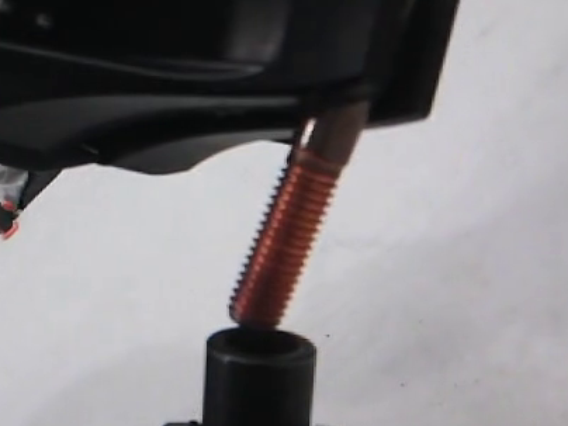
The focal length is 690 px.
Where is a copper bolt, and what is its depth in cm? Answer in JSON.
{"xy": [325, 142], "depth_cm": 10.1}
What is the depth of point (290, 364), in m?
0.106
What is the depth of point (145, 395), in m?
0.390
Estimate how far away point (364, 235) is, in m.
0.358
